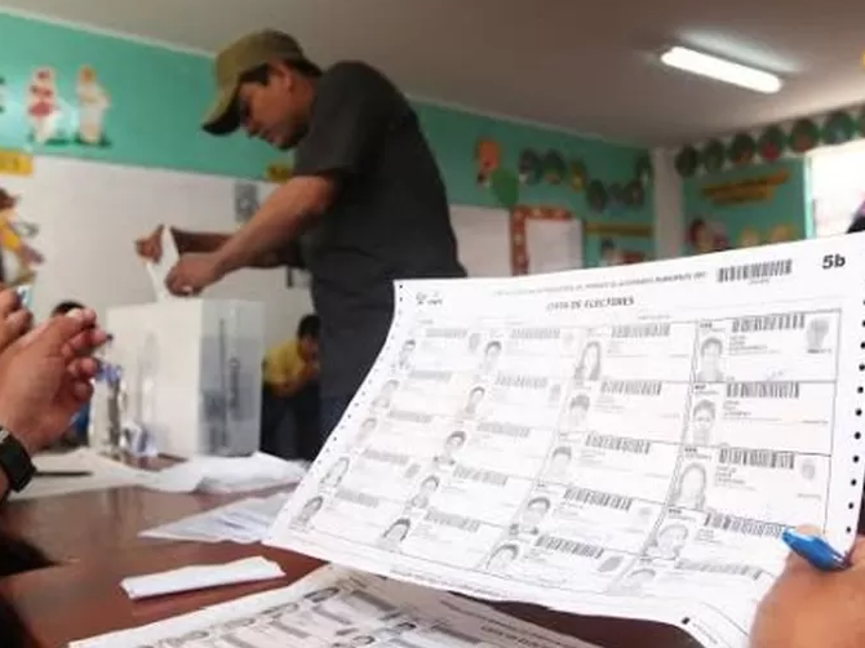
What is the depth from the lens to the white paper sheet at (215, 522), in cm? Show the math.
Edge pixels: (139, 534), (280, 510)
True size across the line of sight: about 15.0 cm
Size in pixels = sqrt((280 - 139)^2 + (534 - 510)^2) = 143 px
Focal length: about 850 px
Depth = focal length * true size / size in pixels = 850 * 15.0 / 143 = 89.2 cm
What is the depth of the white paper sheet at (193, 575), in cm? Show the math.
Edge pixels: (122, 589), (280, 565)
True size across the line of sight: about 12.5 cm
Size in pixels = sqrt((280 - 122)^2 + (589 - 565)^2) = 160 px
Depth = focal length * true size / size in pixels = 850 * 12.5 / 160 = 66.4 cm
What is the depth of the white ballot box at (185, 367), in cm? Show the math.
Edge pixels: (104, 351), (265, 351)
True size across the line of sight: about 30.4 cm
Size in pixels = 265 - 104 = 161 px
Depth = focal length * true size / size in pixels = 850 * 30.4 / 161 = 160.5 cm
